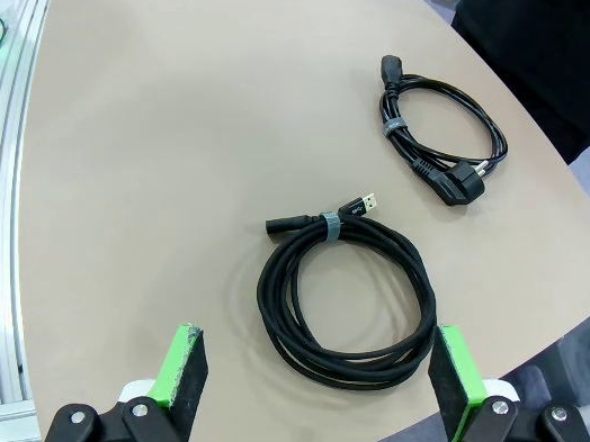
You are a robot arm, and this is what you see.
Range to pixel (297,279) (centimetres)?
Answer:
29.4 centimetres
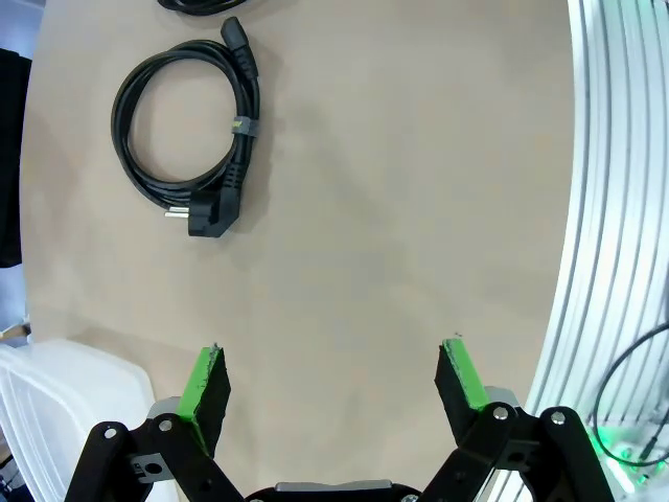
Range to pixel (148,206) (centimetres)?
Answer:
31.6 centimetres
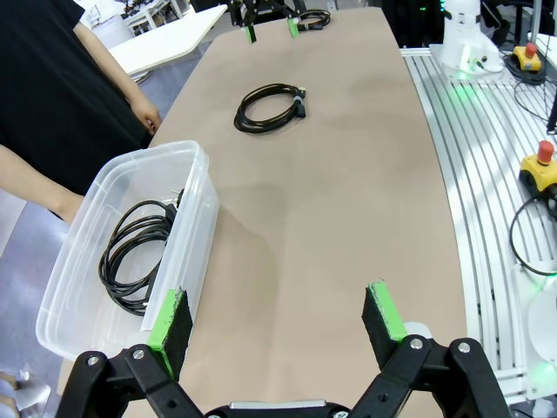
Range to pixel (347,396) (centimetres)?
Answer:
30.1 centimetres
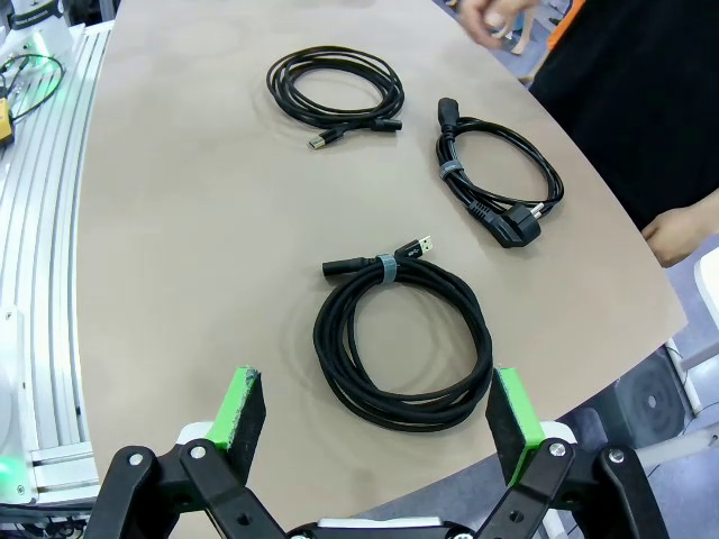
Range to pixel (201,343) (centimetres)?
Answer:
27.5 centimetres
